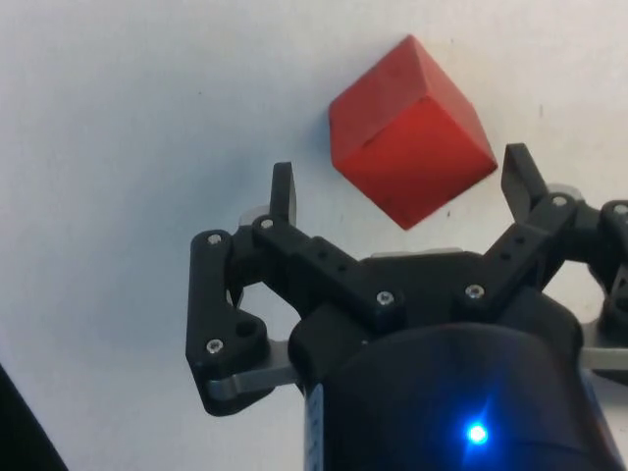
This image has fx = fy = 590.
**Taking the spot at (517, 50) as the closer one, how much farther is the spot at (43, 409) (cm)?**
18.2

**Taking the spot at (395, 159) as the closer one, how much farther is the spot at (178, 255) (cm)?**
12.9

**Find the depth of the spot at (75, 363). [cm]**
40.8

**Let me check the distance from the spot at (43, 409) to the spot at (517, 50). [cm]**
40.0

**How far away from the viewer does the spot at (14, 46) sit (cm)?**
25.9

**At what distance from the camera does the spot at (83, 385) appear (cm)?**
42.5

